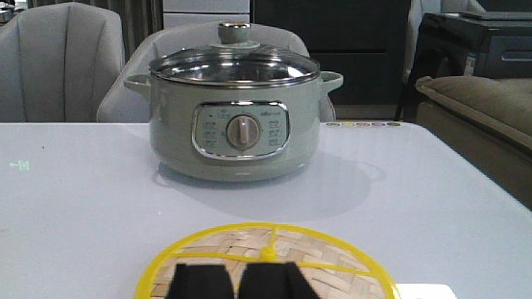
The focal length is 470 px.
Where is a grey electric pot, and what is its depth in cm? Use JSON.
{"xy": [235, 102], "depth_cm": 56.0}
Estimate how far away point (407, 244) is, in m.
0.498
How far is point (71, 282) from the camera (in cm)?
43.4
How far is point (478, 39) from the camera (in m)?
1.684
